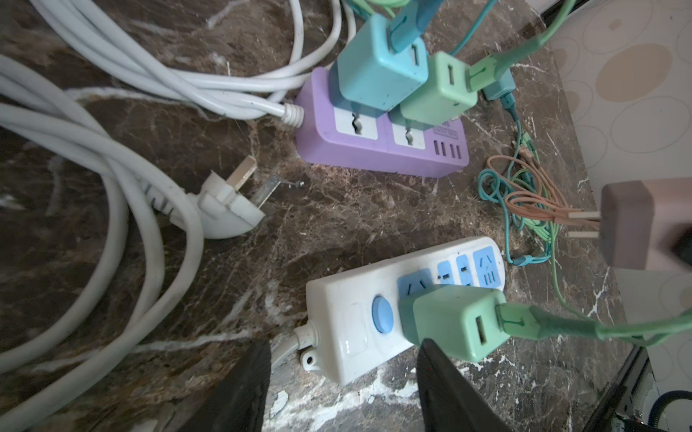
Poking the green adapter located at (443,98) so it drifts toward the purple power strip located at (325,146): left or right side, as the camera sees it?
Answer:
right
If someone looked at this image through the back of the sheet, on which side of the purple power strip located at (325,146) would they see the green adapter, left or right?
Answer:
left
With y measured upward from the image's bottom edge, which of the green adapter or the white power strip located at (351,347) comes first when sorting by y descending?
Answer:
the green adapter
